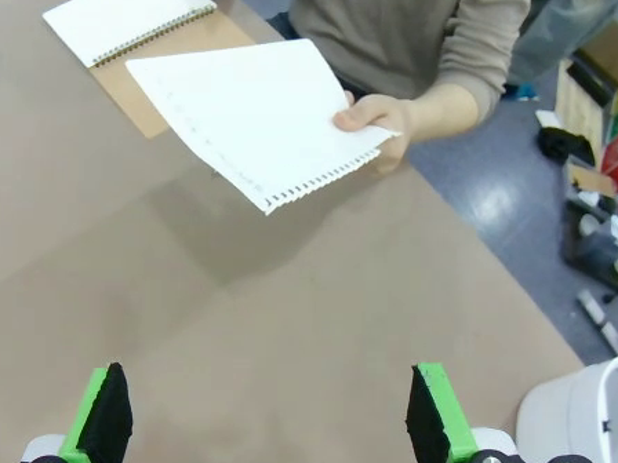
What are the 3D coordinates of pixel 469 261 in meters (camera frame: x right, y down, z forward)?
(0.192, 0.035, 0.578)

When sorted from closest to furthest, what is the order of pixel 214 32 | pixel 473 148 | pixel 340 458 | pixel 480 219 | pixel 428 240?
pixel 340 458 < pixel 428 240 < pixel 214 32 < pixel 480 219 < pixel 473 148

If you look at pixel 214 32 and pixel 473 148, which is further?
pixel 473 148

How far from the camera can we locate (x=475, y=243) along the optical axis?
1.942 feet

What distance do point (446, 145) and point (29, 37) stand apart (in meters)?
1.605

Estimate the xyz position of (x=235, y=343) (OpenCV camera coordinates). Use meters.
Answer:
(-0.070, 0.108, 0.471)

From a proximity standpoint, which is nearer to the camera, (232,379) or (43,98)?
(232,379)

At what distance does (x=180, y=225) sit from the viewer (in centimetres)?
51.0

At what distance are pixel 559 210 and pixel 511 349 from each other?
1.624 metres

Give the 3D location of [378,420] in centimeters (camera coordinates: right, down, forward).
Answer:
(7.1, 18.7, 47.1)

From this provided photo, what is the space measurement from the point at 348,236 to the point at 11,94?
44.5cm

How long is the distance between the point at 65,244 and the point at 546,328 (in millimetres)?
561

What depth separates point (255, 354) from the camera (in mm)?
472

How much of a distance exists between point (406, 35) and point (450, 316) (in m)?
0.422

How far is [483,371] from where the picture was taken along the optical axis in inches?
20.52

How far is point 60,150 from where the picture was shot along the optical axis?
511 mm

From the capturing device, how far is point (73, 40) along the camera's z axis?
57.8 cm

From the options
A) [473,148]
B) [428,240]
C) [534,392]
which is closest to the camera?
[534,392]

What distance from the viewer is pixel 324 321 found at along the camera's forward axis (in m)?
0.503

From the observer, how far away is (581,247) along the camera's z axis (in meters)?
1.797

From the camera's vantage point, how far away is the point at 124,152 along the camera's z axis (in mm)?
530

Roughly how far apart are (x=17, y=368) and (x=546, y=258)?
183.9cm

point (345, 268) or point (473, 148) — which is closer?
point (345, 268)
